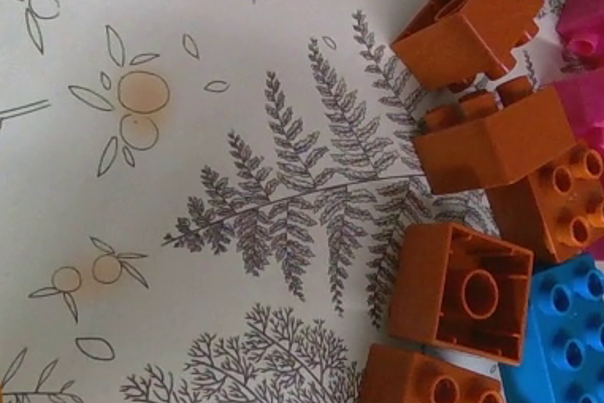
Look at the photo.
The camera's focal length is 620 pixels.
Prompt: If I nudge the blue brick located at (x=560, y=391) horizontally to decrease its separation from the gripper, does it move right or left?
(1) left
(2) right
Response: (1) left

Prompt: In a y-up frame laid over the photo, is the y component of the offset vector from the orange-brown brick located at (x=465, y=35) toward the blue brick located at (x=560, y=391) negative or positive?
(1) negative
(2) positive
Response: (1) negative

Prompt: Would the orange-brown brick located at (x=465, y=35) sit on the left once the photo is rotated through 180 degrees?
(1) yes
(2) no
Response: (1) yes

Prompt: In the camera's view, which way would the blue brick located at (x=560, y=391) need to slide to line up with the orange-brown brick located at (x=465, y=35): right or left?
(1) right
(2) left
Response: (2) left

